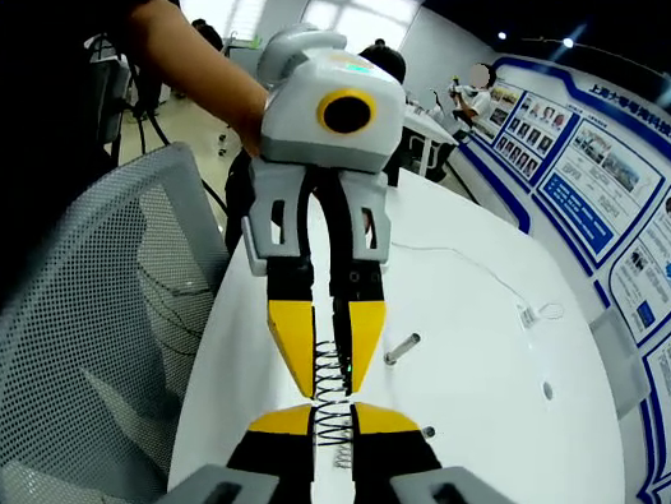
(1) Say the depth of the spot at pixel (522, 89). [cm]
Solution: 249.6 cm
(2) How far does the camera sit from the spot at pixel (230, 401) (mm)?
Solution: 208 mm
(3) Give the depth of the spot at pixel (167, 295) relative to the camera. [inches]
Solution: 10.1 in
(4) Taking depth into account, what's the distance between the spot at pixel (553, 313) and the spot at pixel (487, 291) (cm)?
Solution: 32.4 cm
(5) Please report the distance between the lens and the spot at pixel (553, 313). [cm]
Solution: 57.2 cm
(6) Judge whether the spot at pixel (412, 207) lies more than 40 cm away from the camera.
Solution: yes
